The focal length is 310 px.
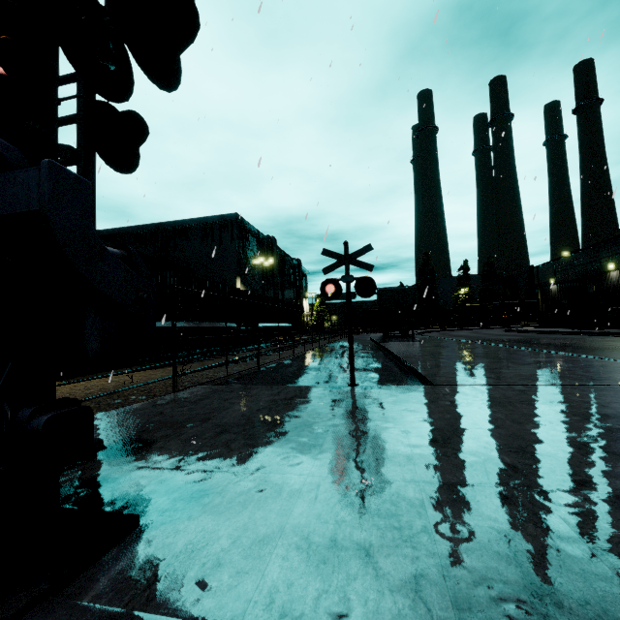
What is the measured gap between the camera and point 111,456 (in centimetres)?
295

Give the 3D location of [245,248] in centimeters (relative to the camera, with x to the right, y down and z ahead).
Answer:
(-889, -849, 4278)

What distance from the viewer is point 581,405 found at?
13.3ft

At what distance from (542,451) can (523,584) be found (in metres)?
1.72

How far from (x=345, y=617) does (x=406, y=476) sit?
4.16 feet

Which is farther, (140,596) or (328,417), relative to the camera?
(328,417)

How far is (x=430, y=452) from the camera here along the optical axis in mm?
2750

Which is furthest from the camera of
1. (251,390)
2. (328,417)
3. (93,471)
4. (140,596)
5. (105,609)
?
(251,390)

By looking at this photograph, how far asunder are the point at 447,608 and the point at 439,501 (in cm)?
81

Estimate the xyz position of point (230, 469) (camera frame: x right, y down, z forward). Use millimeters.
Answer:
(-666, 1327, 2582)

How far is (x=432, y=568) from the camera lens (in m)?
1.45

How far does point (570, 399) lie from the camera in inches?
172

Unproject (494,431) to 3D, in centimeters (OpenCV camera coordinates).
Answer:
(191, 126, 322)

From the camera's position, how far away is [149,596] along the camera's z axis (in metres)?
1.36

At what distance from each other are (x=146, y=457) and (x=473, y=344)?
16257 millimetres

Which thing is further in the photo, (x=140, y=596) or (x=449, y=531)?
(x=449, y=531)

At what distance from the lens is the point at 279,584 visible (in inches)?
54.9

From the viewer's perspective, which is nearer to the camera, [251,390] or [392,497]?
[392,497]

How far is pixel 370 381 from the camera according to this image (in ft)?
28.4

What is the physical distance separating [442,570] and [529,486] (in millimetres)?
1124

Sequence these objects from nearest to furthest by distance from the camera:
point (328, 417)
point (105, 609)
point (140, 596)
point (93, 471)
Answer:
point (105, 609) < point (140, 596) < point (93, 471) < point (328, 417)

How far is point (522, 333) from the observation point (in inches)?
1262

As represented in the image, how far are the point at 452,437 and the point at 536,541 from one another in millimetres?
1521
